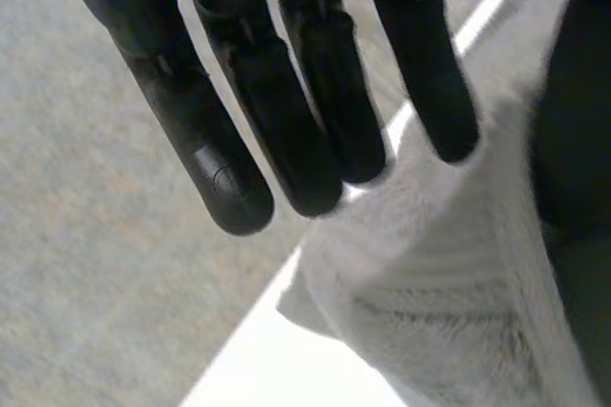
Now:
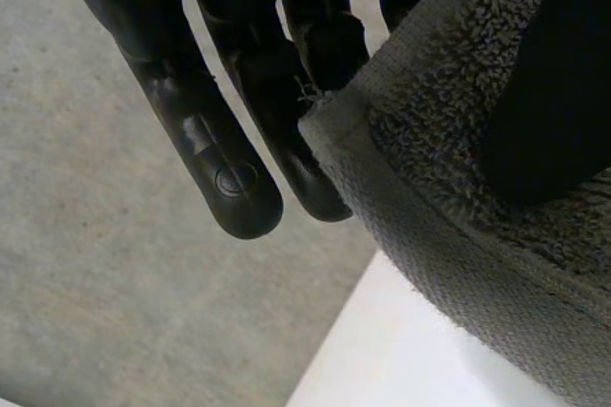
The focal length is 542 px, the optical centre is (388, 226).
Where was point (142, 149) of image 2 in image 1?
[69, 190]
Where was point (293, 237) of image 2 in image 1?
[191, 275]
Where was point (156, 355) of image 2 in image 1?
[54, 368]
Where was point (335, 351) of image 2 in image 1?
[214, 374]
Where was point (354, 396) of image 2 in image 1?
[218, 405]
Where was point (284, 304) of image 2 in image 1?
[176, 332]
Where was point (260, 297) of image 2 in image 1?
[156, 325]
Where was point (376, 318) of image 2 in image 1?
[247, 346]
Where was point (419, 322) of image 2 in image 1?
[272, 347]
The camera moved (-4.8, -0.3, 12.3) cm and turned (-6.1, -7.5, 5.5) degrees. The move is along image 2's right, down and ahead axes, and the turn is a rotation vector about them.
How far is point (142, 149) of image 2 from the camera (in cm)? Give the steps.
In image 1: (69, 190)
Lens distortion: small
Without the rotation = (69, 190) rotated by (6.1, 7.5, -5.5) degrees = (151, 162)
Disparity in y = 162 - 149 = 13 px
Pixels from centre = 162 - 226 = -64 px
Depth = (focal length × move down - pixels from centre × move ahead) / disparity = (542 × (-0.3) - (-64) × 12.3) / 13 = (-162.6 - (-787.2)) / 13 = 624.6 / 13 = 48.0 cm
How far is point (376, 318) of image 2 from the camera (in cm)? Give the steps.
In image 1: (247, 346)
Lens distortion: small
Without the rotation = (247, 346) rotated by (6.1, 7.5, -5.5) degrees = (331, 294)
Disparity in x = 331 - 376 = -45 px
Pixels from centre = 331 - 388 = -57 px
Depth = (focal length × move right - pixels from centre × move ahead) / disparity = (542 × (-4.8) - (-57) × 12.3) / (-45) = (-2601.6 - (-701.1)) / (-45) = -1900.5 / (-45) = 42.2 cm
